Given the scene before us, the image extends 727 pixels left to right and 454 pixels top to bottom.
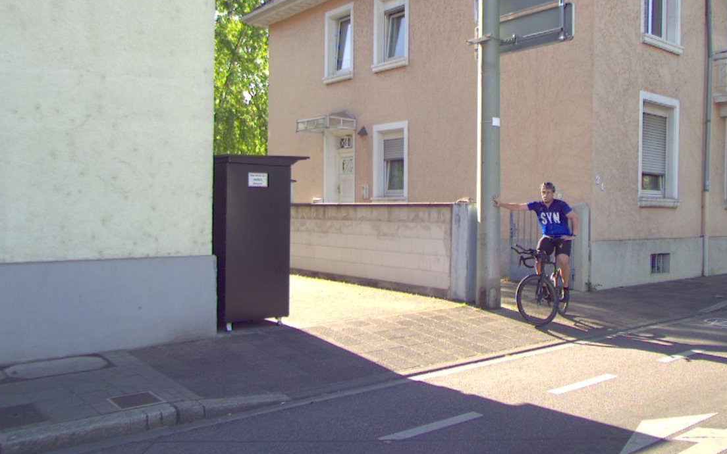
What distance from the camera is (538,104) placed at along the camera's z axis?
12961 millimetres

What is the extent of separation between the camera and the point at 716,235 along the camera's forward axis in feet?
50.0

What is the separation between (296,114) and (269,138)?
166 centimetres

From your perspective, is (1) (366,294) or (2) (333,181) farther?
(2) (333,181)

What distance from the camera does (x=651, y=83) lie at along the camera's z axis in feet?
43.5

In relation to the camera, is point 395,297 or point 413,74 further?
point 413,74

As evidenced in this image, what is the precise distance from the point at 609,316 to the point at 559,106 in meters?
4.65

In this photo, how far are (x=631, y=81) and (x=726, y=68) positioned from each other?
4416 mm

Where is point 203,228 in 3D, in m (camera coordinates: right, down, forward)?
(-1.76, 0.02, 7.23)

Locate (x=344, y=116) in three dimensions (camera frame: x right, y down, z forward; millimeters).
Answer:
(-518, -2815, 17204)

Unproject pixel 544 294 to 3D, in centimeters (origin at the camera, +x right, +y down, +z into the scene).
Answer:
(244, 87, 876)

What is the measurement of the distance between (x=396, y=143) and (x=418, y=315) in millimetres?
8479

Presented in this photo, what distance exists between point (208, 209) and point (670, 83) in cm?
1086

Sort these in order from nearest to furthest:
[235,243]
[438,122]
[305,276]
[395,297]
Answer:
[235,243]
[395,297]
[305,276]
[438,122]

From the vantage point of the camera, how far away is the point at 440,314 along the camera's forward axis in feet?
28.9

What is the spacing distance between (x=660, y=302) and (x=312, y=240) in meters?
6.47

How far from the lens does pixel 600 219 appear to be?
12.2 meters

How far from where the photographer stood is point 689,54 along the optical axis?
14.2 meters

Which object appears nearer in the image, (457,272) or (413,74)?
(457,272)

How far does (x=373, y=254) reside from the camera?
1163 centimetres

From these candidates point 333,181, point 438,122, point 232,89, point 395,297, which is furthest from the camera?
point 232,89

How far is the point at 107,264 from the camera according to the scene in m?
6.51

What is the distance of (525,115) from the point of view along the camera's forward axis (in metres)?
13.2
